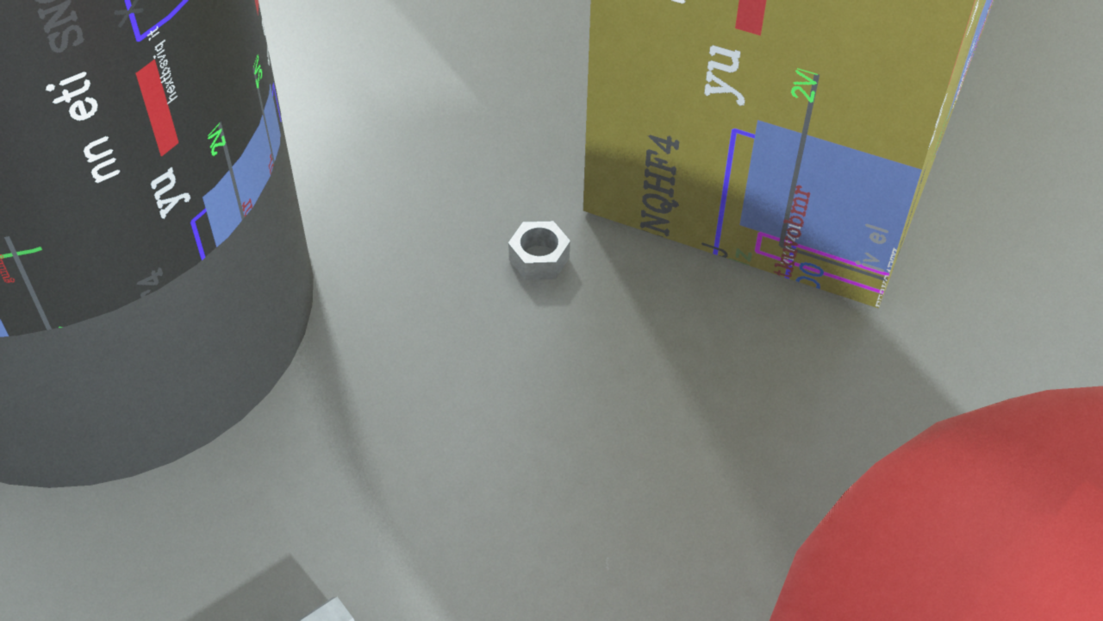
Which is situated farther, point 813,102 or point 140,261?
point 813,102

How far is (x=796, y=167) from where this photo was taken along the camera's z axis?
22.8cm

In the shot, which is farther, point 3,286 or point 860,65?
point 860,65

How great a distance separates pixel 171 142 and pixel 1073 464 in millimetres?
117

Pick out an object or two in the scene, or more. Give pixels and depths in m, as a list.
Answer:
- nut [539, 237]: 0.253 m

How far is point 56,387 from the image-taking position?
201 millimetres

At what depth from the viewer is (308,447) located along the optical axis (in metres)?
0.23

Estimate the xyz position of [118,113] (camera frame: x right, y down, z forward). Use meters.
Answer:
(-0.054, -0.024, 0.171)

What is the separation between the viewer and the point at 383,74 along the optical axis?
11.13 inches

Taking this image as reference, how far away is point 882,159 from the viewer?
21.9 centimetres

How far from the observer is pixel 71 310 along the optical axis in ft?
0.62

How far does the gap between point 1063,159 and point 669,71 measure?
0.305 feet

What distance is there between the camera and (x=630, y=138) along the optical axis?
0.784 feet

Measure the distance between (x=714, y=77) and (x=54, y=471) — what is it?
0.12m

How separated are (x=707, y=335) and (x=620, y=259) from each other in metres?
0.02

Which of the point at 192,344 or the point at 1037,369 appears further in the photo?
the point at 1037,369

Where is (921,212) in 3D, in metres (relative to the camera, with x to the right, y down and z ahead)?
(0.070, -0.018, 0.260)

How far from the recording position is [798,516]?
8.65 inches
